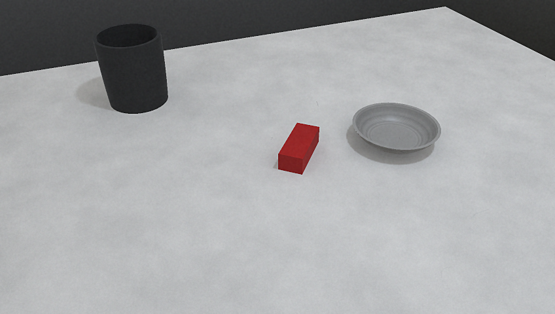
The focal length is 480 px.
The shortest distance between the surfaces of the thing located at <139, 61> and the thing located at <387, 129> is 20.9 cm.
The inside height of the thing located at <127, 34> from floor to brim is 7.0 cm.
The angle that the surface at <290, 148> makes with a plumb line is 90°.
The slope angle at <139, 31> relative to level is 90°.
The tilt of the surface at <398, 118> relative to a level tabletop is 40°.
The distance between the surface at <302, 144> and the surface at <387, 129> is 10.3 cm.
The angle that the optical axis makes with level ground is 37°.
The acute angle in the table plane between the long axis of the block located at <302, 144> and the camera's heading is 19°.
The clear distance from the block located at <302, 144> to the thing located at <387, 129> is 3.3 cm.
